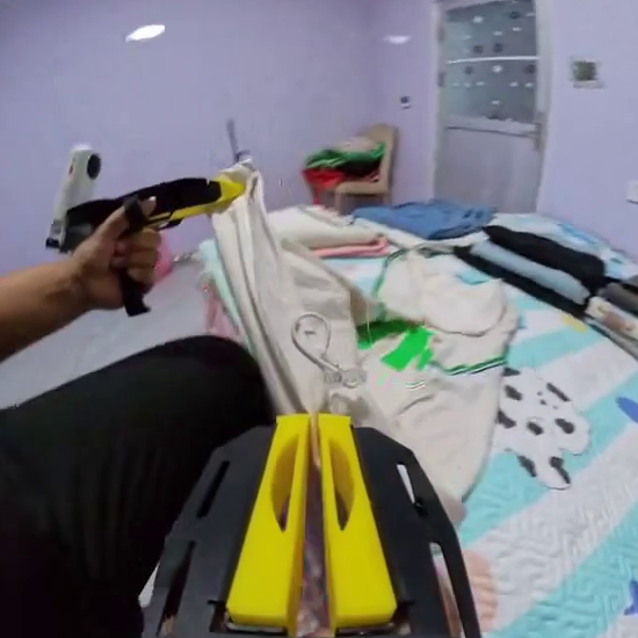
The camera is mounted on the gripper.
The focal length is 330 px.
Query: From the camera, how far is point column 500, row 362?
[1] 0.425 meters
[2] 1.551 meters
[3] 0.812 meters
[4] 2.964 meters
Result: 1
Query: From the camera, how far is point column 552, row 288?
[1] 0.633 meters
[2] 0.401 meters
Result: 1
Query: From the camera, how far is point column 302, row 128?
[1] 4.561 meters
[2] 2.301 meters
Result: 2
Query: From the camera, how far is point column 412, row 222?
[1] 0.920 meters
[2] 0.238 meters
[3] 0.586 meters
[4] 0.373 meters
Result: 1
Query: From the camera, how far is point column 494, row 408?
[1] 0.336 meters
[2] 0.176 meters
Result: 1
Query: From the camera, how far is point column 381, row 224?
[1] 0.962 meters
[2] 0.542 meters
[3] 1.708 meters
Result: 1
